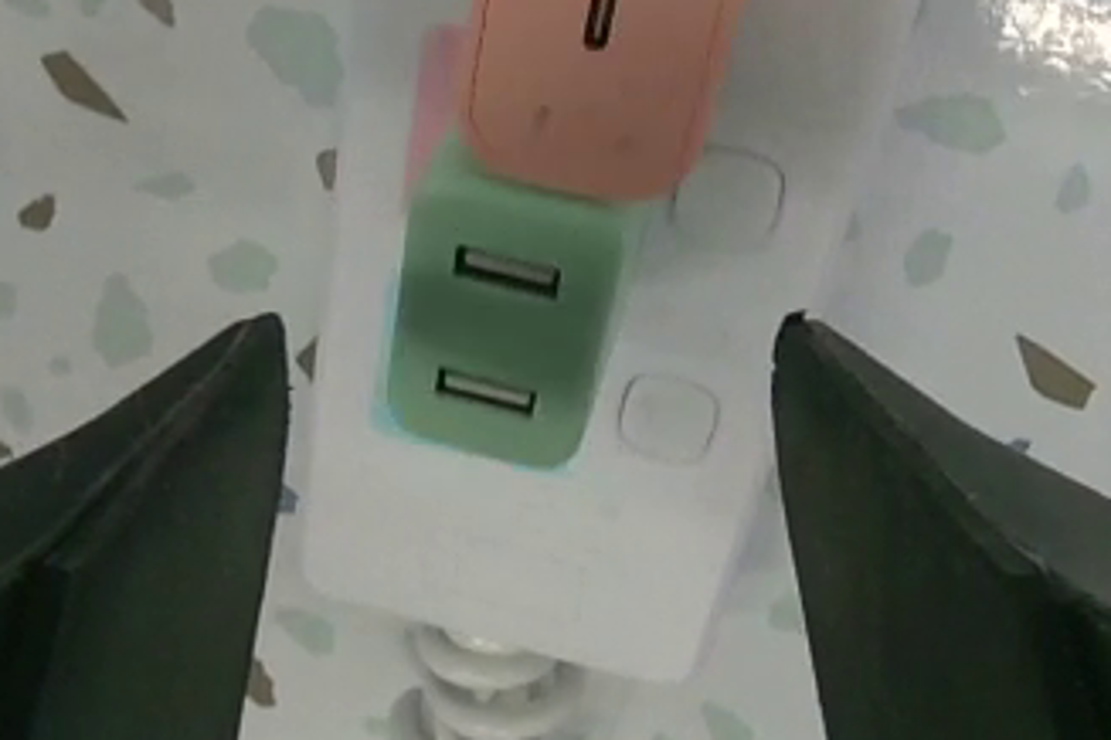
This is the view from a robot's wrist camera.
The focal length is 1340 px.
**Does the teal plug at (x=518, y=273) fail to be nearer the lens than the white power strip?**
no

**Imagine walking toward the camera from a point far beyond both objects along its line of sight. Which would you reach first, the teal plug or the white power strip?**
the white power strip

